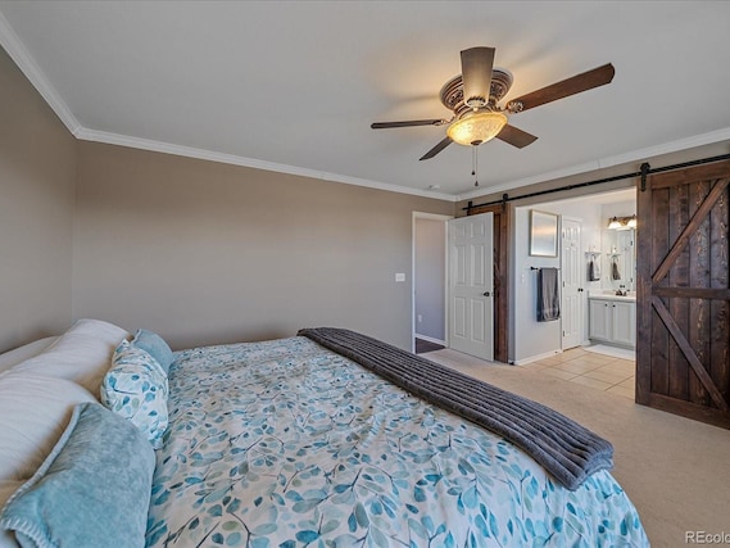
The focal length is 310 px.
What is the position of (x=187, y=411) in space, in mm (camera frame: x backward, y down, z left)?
(-1316, 595, 768)

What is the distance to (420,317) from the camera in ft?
19.2

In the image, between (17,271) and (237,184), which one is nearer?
(17,271)

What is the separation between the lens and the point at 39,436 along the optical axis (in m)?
0.79

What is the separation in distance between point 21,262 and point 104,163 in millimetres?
1307

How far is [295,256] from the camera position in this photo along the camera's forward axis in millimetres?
3583

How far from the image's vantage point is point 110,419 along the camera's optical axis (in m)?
0.91

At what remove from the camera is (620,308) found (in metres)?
4.96

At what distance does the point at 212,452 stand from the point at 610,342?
20.2 feet

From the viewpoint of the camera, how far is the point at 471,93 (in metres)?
1.58

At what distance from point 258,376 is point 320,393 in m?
0.43

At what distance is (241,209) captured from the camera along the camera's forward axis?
10.7ft

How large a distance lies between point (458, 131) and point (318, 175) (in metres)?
2.20

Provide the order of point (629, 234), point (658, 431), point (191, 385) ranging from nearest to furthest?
point (191, 385) < point (658, 431) < point (629, 234)

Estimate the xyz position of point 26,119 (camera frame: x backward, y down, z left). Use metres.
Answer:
(-1.77, -0.91, 2.00)

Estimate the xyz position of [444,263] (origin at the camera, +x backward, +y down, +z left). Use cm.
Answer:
(-519, -17, -132)

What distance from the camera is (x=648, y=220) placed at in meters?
3.02

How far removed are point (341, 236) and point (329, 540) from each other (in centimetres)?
338

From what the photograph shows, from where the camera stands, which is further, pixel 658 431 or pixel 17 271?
pixel 658 431

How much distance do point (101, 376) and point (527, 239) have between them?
4.68 metres

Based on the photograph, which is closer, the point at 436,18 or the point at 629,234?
the point at 436,18

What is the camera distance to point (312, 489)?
875mm

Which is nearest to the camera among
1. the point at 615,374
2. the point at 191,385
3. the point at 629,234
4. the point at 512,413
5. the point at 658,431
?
the point at 512,413
